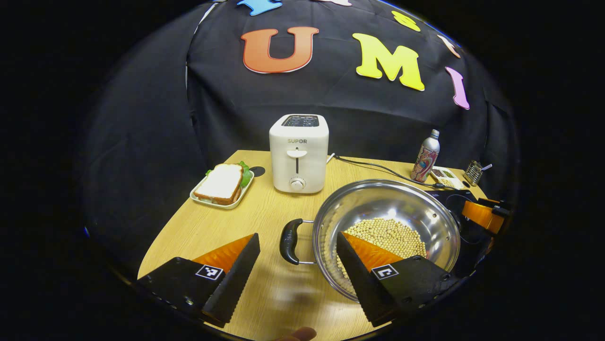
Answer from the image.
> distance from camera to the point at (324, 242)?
19.1 cm.
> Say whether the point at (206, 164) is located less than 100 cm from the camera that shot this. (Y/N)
Y.
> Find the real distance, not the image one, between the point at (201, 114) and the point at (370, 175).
67.4 cm.
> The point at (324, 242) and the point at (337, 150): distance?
47.5 cm.
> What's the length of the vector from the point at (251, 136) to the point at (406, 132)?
66.1 cm.
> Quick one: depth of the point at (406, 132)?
52.3 cm.
